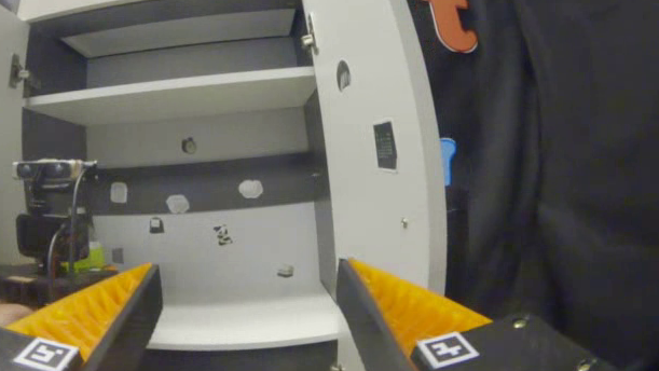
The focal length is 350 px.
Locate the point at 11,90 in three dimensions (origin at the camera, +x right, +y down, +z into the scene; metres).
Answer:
(-0.458, -0.138, 0.327)

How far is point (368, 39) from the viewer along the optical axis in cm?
26.9

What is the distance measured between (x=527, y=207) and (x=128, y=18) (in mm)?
1273

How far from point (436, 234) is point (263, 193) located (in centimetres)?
54.1

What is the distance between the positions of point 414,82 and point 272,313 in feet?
1.864

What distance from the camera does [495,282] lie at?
1.063 meters

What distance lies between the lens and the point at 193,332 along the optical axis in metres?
0.537

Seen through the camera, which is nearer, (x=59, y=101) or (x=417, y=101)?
(x=417, y=101)

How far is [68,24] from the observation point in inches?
16.12

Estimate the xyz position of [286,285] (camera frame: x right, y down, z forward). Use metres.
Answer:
(-0.086, 0.258, 0.755)

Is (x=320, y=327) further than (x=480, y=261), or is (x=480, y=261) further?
(x=480, y=261)

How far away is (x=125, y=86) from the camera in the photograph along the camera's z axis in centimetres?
42.0

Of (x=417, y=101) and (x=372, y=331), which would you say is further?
(x=417, y=101)

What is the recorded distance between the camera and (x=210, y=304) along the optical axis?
2.197 feet

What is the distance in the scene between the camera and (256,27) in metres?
0.627

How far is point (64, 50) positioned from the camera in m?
0.489

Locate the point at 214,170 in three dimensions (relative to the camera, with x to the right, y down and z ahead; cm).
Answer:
(-24.1, -3.1, 69.8)

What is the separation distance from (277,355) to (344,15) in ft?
2.236

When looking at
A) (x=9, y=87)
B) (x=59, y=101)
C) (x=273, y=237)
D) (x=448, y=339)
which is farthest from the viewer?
(x=273, y=237)

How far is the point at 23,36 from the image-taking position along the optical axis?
335 mm

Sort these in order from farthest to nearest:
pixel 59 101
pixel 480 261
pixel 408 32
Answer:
pixel 480 261, pixel 59 101, pixel 408 32

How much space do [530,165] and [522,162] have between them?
0.140ft

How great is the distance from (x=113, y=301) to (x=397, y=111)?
0.222 m
